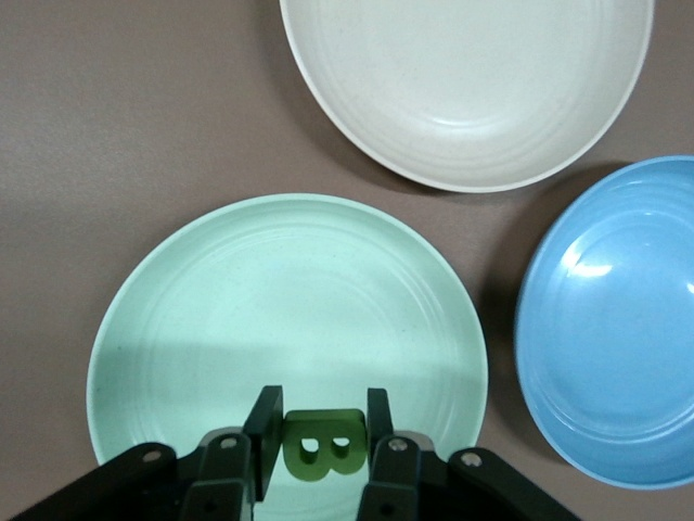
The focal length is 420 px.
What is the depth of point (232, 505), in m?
0.085
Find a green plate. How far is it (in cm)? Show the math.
Location: (309, 293)
Opposite edges: (100, 329), (479, 324)
Size in pixels = √((479 - 100)² + (329 - 324)²) = 379 px
Real size ≈ 18.3 cm
Depth = focal length × real size / size in pixels = 420 × 18.3 / 379 = 20.3 cm
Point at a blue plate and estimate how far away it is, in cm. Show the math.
Location: (605, 317)
Opposite edges: (605, 178), (605, 481)
Size in pixels = 481 - 178 = 303 px
Real size ≈ 17.4 cm
Depth = focal length × real size / size in pixels = 420 × 17.4 / 303 = 24.1 cm
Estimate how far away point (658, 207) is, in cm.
25.1
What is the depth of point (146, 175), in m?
0.212
